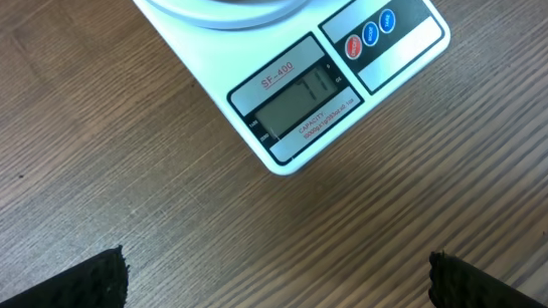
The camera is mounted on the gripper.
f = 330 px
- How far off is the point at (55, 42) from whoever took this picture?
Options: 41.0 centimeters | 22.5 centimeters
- 22.5 centimeters
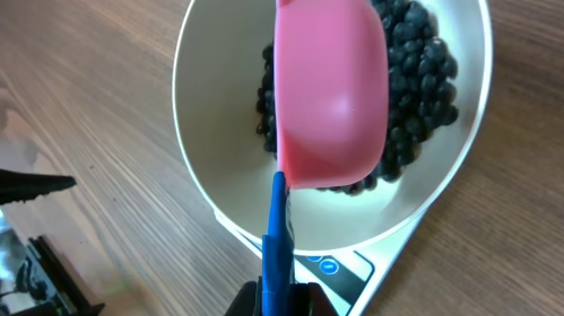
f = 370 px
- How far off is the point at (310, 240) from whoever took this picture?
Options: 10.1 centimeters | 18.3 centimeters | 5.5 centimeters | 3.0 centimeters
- 18.3 centimeters
